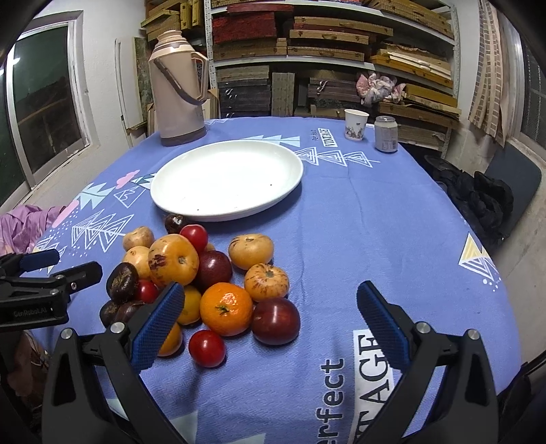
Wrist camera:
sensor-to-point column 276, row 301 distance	6.1 inches
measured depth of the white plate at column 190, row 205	11.9 inches
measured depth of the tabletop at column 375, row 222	10.6 inches
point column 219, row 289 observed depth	6.3 inches
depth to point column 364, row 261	8.6 inches
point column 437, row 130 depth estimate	43.0 inches
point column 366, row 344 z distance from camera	5.8 inches
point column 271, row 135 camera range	22.2 inches
